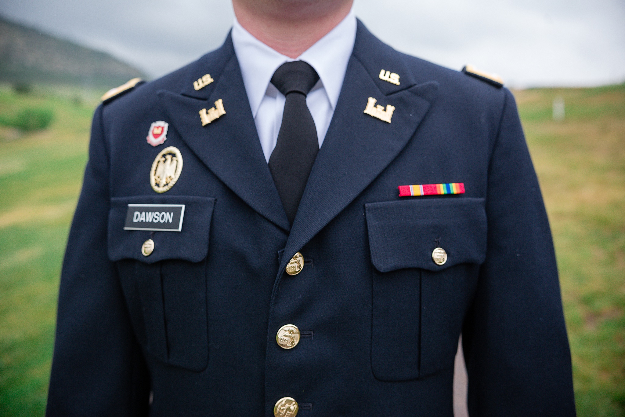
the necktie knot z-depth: 20.5 inches
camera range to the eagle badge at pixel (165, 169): 21.2 inches
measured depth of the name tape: 20.7 inches
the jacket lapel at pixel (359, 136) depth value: 20.0 inches
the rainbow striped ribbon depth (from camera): 20.0 inches
